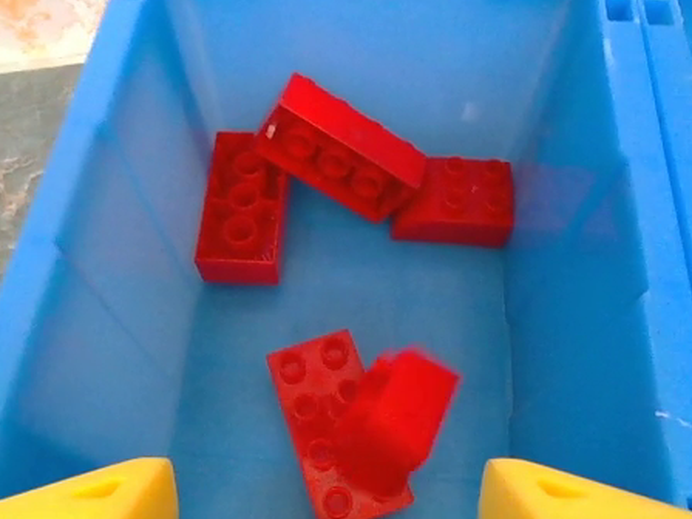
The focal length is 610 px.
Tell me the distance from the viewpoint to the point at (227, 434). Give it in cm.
Approximately 22.2 cm.
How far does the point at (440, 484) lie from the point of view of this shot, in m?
Somewhere near 0.216 m.
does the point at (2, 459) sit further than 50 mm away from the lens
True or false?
True.
